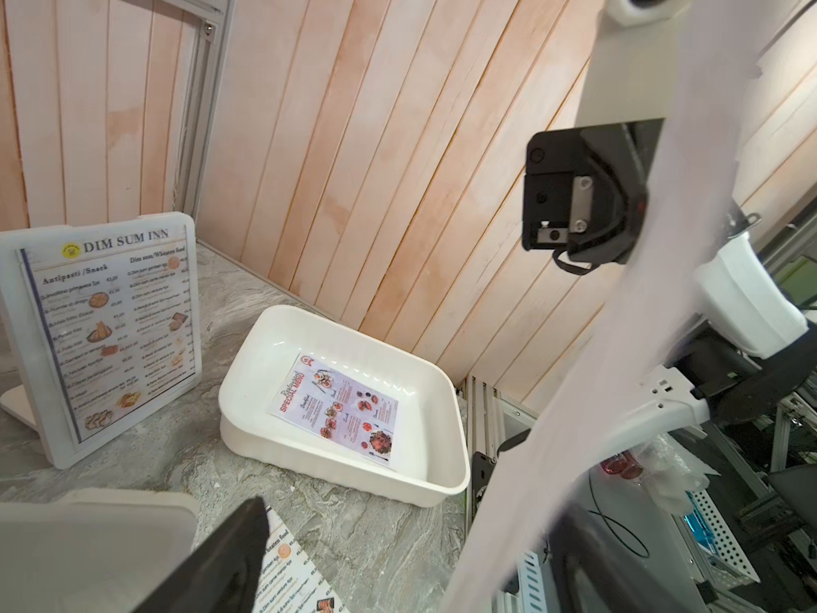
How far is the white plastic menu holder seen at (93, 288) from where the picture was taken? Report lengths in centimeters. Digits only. 30.4
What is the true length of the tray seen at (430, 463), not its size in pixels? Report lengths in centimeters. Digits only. 35.0
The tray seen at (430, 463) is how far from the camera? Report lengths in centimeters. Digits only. 55.6
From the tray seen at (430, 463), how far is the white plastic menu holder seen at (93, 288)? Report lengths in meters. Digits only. 0.474
